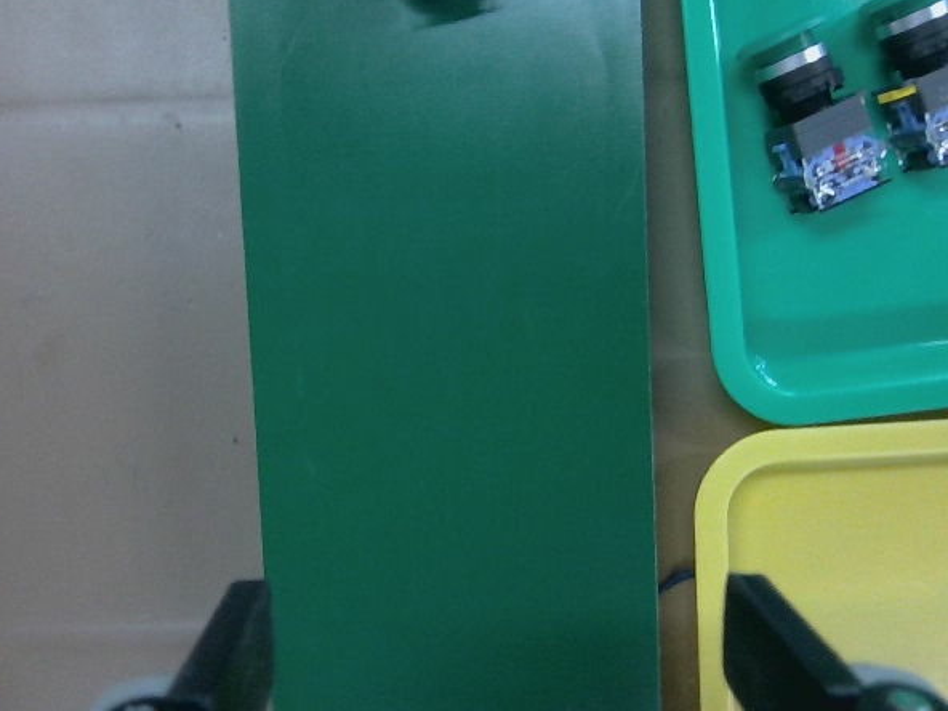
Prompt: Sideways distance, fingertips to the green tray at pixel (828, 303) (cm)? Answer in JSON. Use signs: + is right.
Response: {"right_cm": 16.9}

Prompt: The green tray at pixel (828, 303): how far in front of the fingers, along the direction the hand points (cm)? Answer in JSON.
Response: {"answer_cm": 18.9}

